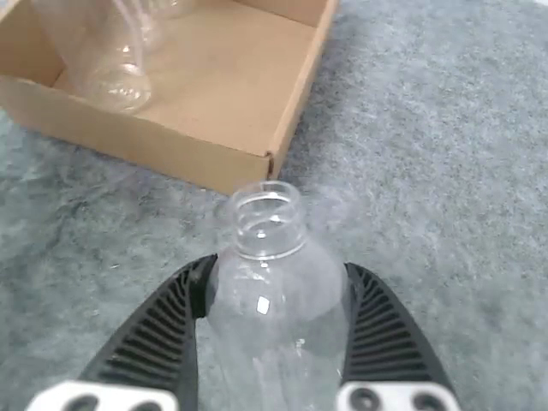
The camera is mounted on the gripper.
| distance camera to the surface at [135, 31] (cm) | 28.1 |
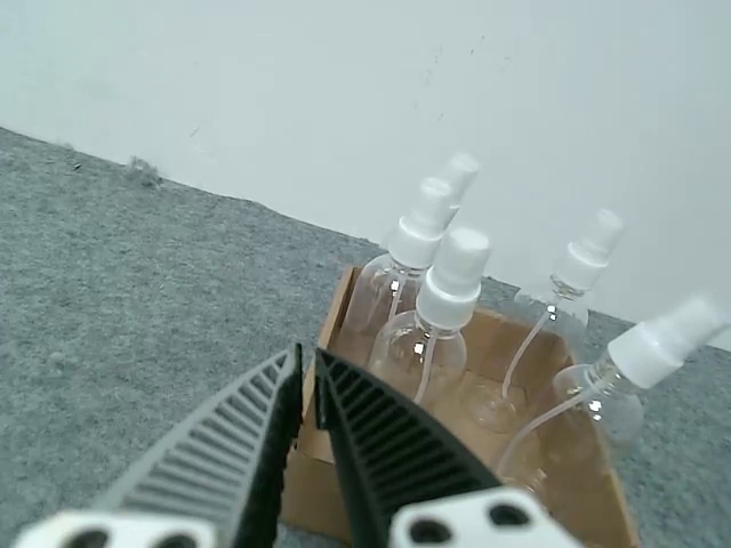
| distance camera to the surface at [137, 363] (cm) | 28.3 |
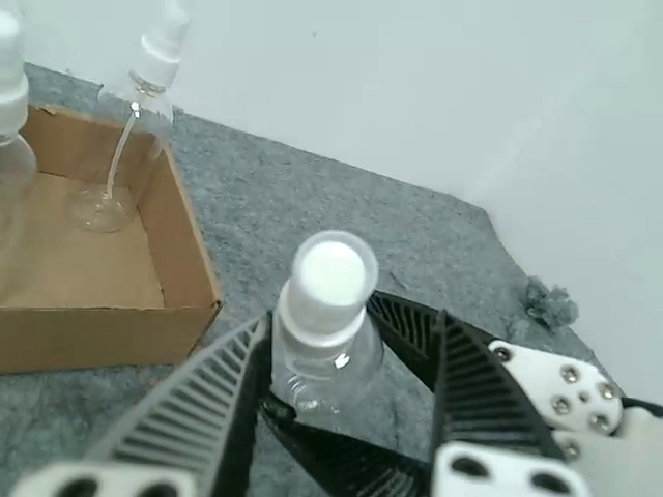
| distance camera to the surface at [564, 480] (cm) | 6.6 |
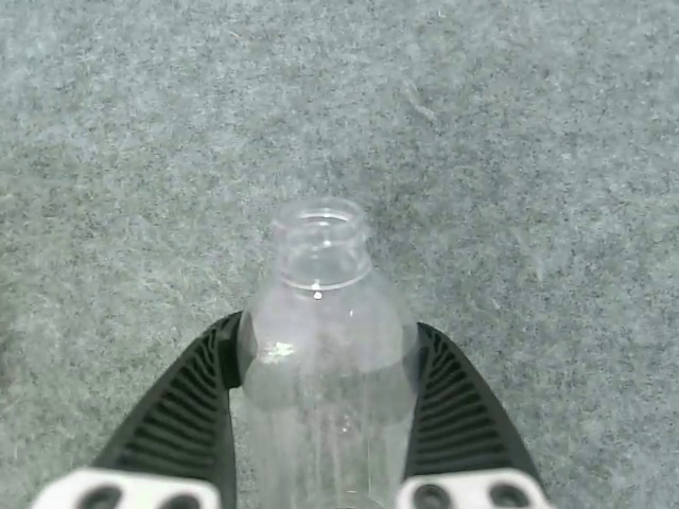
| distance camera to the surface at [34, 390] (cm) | 23.2 |
